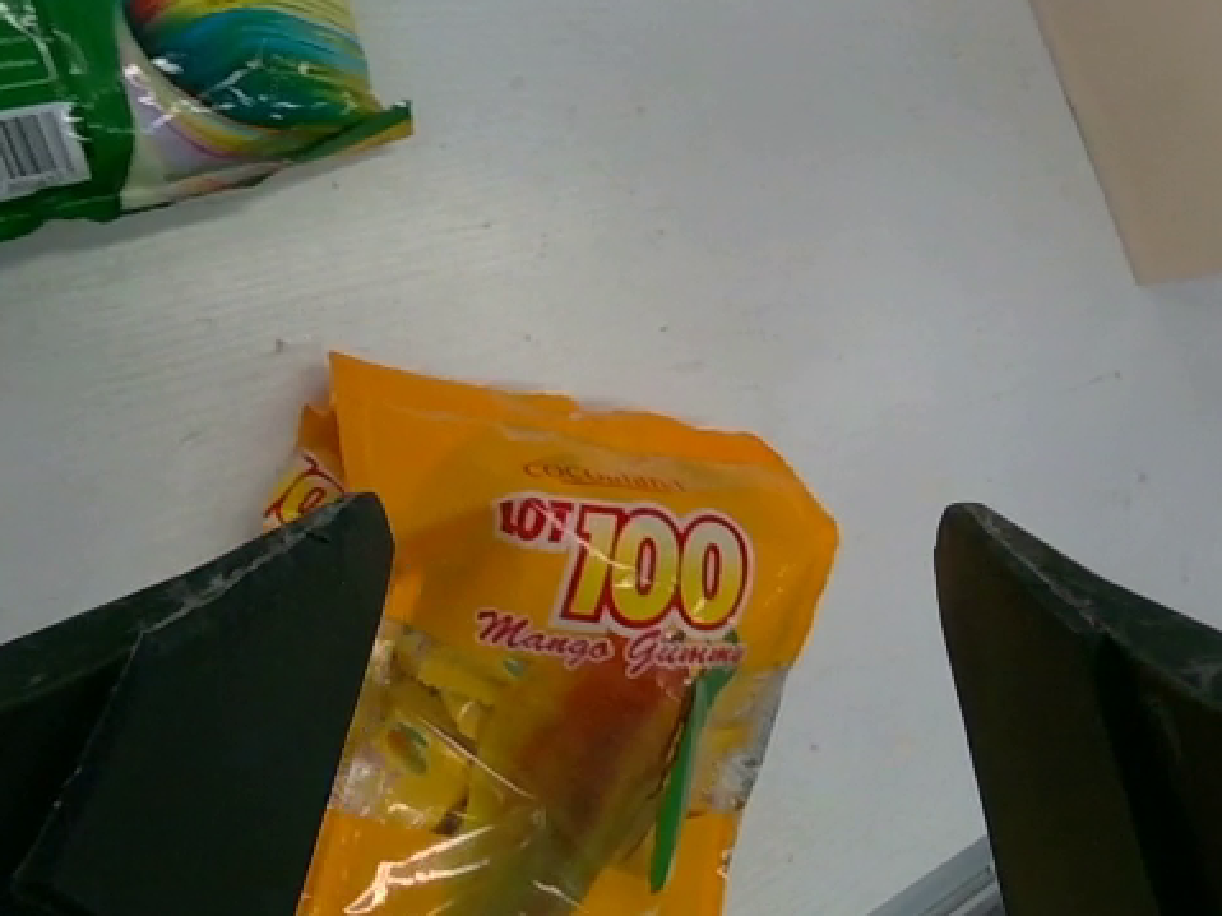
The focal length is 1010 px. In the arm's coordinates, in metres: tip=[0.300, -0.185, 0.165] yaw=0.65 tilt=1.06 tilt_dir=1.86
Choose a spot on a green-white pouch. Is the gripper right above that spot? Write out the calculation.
Green-white pouch: at (126, 19)
Going straight down, the gripper lands at: (457, 506)
Gap right in the image ≈ -0.070 m
Gap up in the image ≈ 0.106 m
Image right, in the arm's axes = (cos(yaw), sin(yaw)) = (cos(0.65), sin(0.65)) = (0.796, 0.605)
Image up, in the arm's axes = (-sin(yaw), cos(yaw)) = (-0.605, 0.796)
Move = gap right × image right + gap up × image up = -0.070 × (0.796, 0.605) + 0.106 × (-0.605, 0.796) = (-0.120, 0.042) m
Goal = tip + move = (0.300, -0.185) + (-0.120, 0.042) = (0.180, -0.143) m
Length of the move = √((-0.120)² + 0.042²) = 0.127 m
Lined up (within 0.02 m)? 0.127 ≥ 0.02, so no
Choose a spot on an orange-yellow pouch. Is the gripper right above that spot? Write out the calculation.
Orange-yellow pouch: at (572, 733)
Going straight down, the gripper lands at: (457, 506)
Gap right in the image ≈ 0.028 m
Gap up in the image ≈ -0.054 m
Image right, in the arm's axes = (cos(yaw), sin(yaw)) = (cos(0.65), sin(0.65)) = (0.796, 0.605)
Image up, in the arm's axes = (-sin(yaw), cos(yaw)) = (-0.605, 0.796)
Move = gap right × image right + gap up × image up = 0.028 × (0.796, 0.605) + (-0.054) × (-0.605, 0.796) = (0.055, -0.026) m
Goal = tip + move = (0.300, -0.185) + (0.055, -0.026) = (0.355, -0.211) m
Length of the move = √(0.055² + (-0.026)²) = 0.061 m
Lined up (within 0.02 m)? 0.061 ≥ 0.02, so no
